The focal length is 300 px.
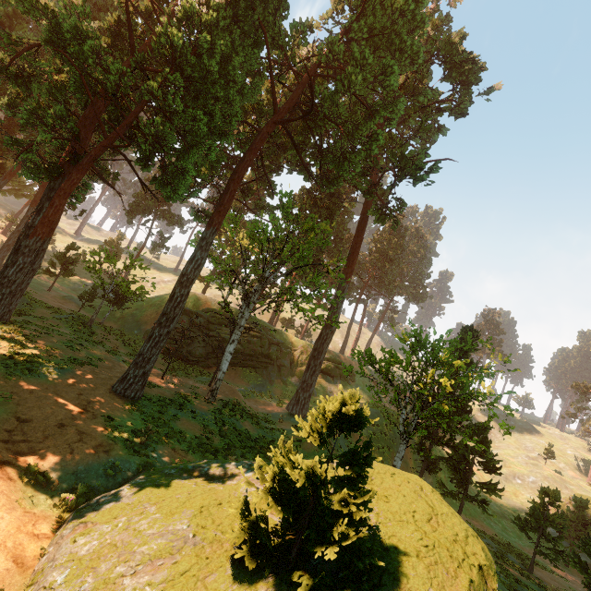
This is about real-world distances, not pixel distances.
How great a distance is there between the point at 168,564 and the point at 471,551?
660 cm

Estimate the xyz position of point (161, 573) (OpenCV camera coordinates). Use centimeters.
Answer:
(-258, 534, 566)

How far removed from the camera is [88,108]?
51.3ft

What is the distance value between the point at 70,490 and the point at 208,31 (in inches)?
813

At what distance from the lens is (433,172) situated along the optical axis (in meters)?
23.4

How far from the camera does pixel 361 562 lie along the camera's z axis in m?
5.09

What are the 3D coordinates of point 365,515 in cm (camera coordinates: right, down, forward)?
(123, 388, 520)

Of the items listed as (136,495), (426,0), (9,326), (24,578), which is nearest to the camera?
(24,578)

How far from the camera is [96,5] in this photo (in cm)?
3070

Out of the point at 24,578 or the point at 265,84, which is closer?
the point at 24,578

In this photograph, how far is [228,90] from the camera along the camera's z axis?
51.5 feet

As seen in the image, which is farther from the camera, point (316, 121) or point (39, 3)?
point (316, 121)

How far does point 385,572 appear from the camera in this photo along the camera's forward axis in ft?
19.0

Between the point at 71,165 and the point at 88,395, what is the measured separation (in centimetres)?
1163

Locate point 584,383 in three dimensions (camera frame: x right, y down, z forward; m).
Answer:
(50.64, 15.43, 51.69)

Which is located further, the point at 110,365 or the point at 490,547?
the point at 490,547

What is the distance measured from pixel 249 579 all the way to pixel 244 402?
21.6 m

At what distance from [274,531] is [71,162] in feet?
57.6

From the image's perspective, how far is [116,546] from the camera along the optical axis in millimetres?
6402

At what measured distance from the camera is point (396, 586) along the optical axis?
555 centimetres

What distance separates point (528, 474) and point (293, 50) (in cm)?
5578

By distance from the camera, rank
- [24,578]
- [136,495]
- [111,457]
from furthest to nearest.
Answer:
[111,457] → [136,495] → [24,578]

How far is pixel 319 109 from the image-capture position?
23.0 meters
